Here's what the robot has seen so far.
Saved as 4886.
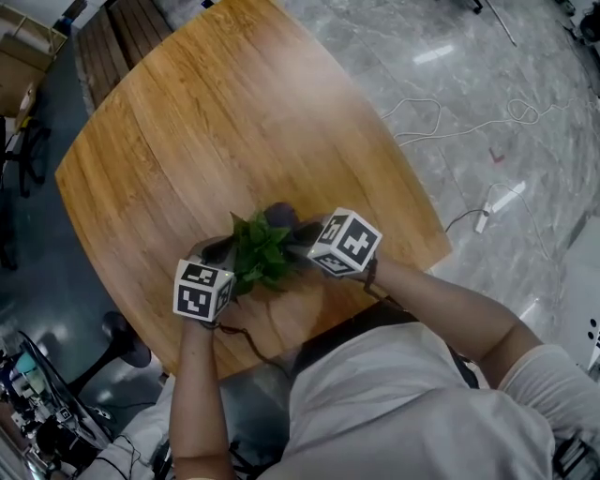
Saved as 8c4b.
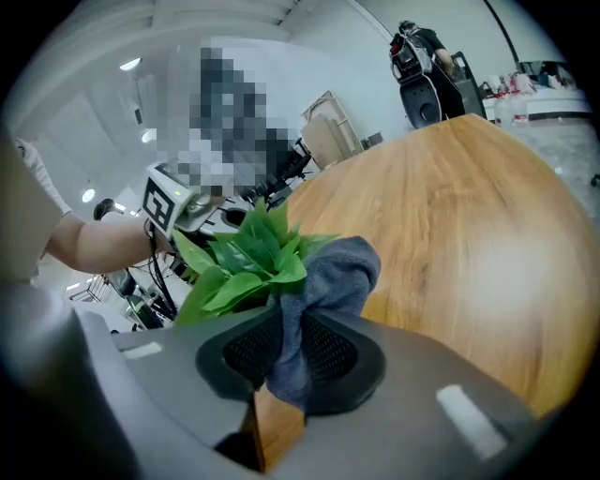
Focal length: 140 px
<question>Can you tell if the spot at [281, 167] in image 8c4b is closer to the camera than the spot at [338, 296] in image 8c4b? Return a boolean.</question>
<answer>False</answer>
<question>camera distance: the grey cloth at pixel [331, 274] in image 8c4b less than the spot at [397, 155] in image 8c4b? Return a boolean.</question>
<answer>True</answer>
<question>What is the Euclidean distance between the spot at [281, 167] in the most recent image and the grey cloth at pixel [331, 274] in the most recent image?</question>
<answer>Around 272.2 cm</answer>
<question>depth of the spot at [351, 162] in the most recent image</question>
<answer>Around 62.0 cm</answer>
